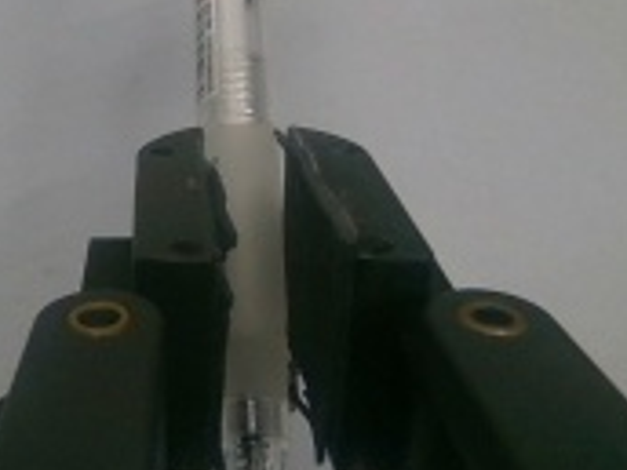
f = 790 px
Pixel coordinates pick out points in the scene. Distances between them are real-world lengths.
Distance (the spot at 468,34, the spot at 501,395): 0.155 metres.
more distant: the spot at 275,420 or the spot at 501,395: The spot at 275,420.
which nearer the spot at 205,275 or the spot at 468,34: The spot at 205,275.
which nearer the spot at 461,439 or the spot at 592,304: The spot at 461,439.
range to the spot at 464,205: 0.179 metres.
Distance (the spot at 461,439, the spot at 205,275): 0.028 metres.
